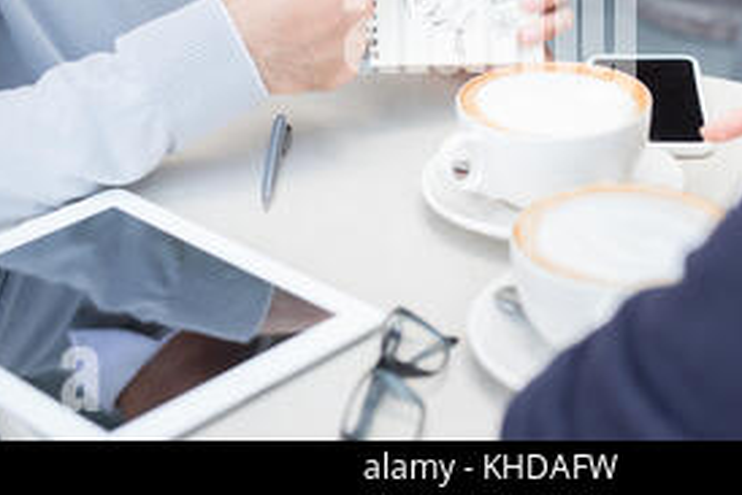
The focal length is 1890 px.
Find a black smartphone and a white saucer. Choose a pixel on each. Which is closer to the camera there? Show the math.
Black smartphone: pixel (670, 98), depth ≈ 129.4 cm
White saucer: pixel (507, 212), depth ≈ 114.7 cm
Comparison: 114.7 < 129.4
Closer: white saucer
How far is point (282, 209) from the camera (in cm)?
118.1
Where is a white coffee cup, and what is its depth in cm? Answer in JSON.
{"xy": [545, 131], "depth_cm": 112.7}
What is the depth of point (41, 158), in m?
1.18
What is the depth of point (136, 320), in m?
1.05
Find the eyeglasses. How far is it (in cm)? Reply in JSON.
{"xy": [391, 377], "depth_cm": 99.4}
